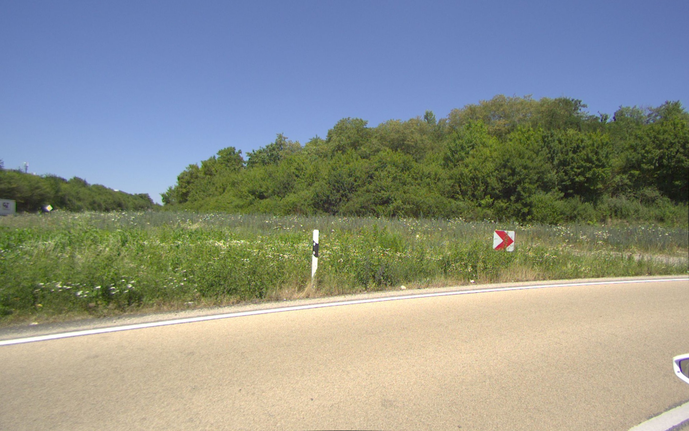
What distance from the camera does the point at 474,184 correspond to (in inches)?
1613

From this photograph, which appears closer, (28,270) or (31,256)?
(28,270)

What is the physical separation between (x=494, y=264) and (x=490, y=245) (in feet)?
2.71

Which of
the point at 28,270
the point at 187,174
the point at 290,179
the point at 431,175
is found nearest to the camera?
the point at 28,270

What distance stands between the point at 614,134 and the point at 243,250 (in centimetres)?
6564

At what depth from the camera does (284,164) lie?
189 ft

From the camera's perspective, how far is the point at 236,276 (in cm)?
575

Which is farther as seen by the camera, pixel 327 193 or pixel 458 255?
pixel 327 193

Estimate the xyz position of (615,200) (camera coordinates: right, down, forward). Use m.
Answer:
(28.11, -1.79, 36.94)

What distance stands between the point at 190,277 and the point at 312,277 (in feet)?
6.82

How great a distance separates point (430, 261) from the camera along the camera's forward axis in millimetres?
8958

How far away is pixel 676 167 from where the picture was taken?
34.7 m

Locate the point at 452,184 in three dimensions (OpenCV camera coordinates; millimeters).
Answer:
(12667, -3843, 42448)

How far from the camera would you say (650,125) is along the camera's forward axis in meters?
38.9

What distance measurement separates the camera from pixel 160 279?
5.57 m

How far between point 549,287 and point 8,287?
8.87 meters

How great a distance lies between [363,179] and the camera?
155 feet

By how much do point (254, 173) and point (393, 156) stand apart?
2328cm

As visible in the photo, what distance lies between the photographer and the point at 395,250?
905 centimetres

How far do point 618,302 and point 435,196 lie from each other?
1444 inches

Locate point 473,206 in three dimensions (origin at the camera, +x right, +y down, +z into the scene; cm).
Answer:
(1438, -126, 4020)

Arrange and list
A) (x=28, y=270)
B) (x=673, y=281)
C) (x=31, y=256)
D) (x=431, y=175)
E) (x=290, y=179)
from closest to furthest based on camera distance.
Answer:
(x=28, y=270) < (x=31, y=256) < (x=673, y=281) < (x=431, y=175) < (x=290, y=179)

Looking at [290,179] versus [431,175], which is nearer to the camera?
[431,175]
